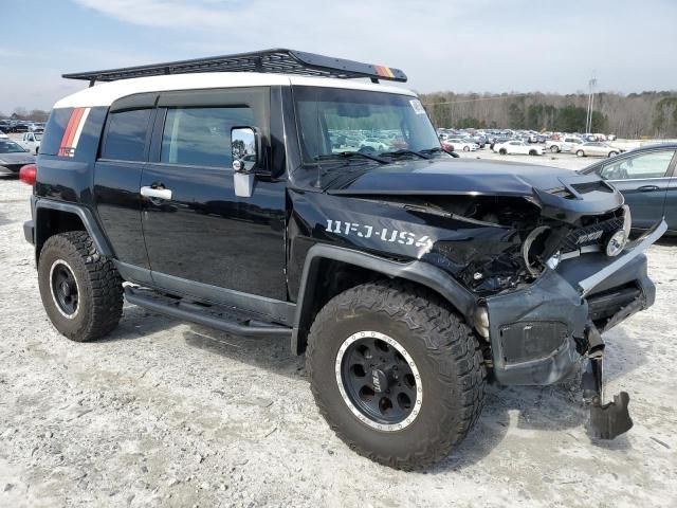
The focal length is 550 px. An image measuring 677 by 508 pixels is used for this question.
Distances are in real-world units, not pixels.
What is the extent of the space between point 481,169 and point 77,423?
2.88 m

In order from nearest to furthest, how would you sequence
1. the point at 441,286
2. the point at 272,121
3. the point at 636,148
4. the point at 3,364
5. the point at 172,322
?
the point at 441,286
the point at 272,121
the point at 3,364
the point at 172,322
the point at 636,148

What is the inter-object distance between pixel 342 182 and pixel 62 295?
3089 mm

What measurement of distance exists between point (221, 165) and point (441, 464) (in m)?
2.24

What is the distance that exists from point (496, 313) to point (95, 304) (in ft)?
10.8

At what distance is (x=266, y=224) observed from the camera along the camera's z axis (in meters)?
3.33

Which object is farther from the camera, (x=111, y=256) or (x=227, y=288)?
(x=111, y=256)

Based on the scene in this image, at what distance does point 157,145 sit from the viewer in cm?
396

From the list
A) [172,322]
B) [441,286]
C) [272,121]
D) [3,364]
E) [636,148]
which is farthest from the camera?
[636,148]

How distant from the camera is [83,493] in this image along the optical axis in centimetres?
279

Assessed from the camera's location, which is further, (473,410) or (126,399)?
(126,399)

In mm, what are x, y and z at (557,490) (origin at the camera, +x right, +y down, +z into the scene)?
(1113, 1199, 2799)

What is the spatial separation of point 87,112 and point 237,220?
2043mm

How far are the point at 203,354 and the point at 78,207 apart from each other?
5.14 ft

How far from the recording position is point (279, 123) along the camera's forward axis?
3285 millimetres

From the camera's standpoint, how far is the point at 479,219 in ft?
9.01

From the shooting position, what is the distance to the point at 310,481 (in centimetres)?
288

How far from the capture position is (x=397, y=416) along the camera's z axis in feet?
9.70

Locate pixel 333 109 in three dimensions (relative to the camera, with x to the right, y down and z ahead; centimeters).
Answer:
(-3, -92, 353)

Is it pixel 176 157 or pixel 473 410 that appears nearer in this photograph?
pixel 473 410

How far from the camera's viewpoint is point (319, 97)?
3.46 m

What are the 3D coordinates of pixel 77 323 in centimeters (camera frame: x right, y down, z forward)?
(-218, 58, 462)

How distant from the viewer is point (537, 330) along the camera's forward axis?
2672 millimetres
